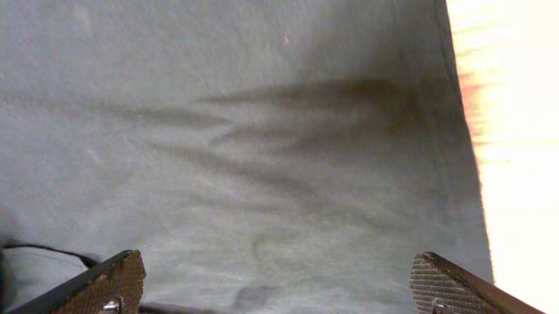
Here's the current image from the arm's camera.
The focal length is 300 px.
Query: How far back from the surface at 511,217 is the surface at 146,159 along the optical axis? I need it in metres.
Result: About 0.066 meters.
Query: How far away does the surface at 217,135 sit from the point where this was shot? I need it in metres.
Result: 0.219 meters.
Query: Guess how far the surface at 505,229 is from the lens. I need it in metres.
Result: Depth: 0.189 meters.
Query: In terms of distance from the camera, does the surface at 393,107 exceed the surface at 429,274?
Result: Yes.
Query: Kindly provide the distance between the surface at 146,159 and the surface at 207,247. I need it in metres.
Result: Around 0.098 meters.
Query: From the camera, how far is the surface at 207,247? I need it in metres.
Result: Maybe 0.280 meters.
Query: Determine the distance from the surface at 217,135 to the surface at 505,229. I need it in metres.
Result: They're about 0.200 meters apart.
